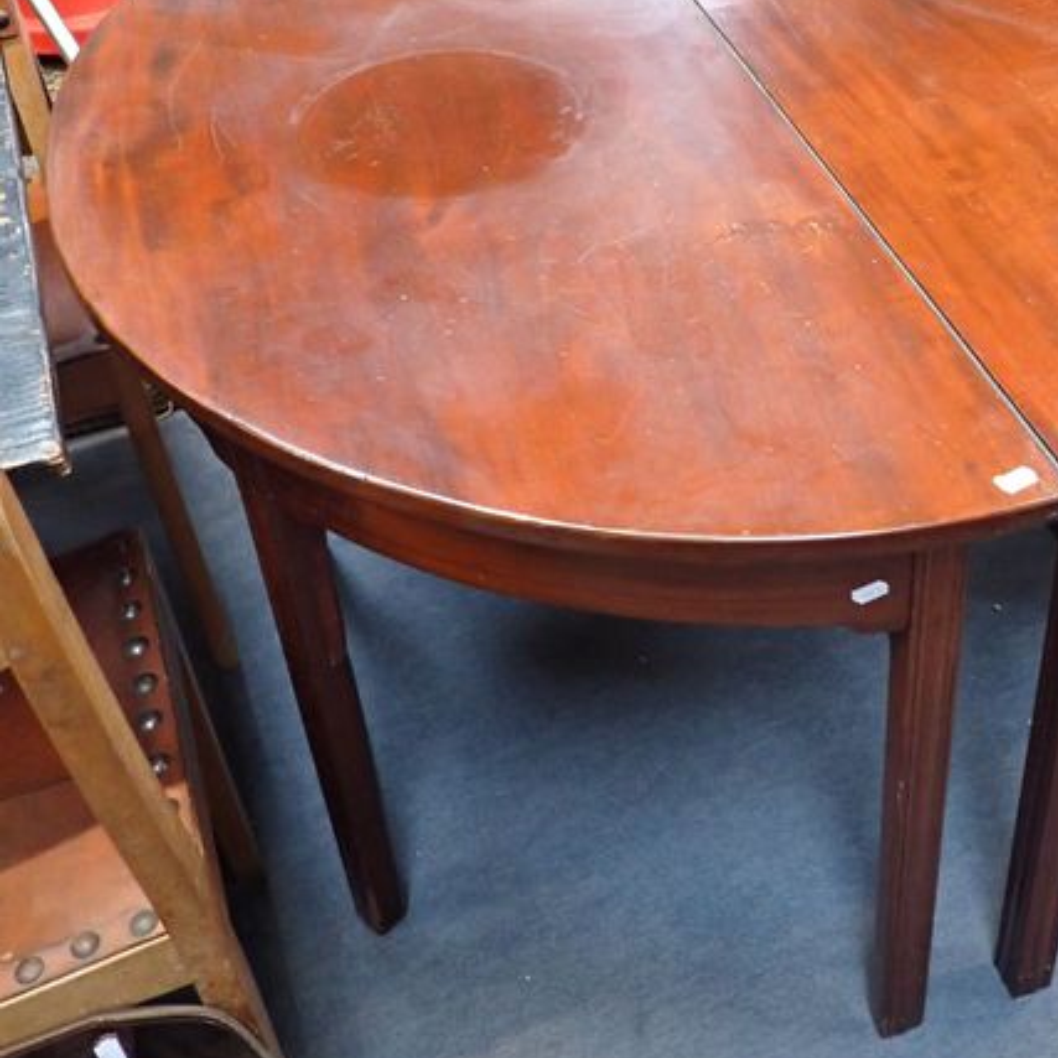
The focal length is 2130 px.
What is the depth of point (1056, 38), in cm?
186.1
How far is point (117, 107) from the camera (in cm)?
180.2
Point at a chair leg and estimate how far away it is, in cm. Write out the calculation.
Pixel: (174, 514)
Endpoints: (115, 353), (231, 670)
Size in pixels = √((231 - 115)² + (670 - 353)²) = 338 px
Real size ≈ 34.0 cm
Distance from the camera = focal length · real size / size in pixels = 2130 · 34.0 / 338 = 214.3 cm
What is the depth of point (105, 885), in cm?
159.6
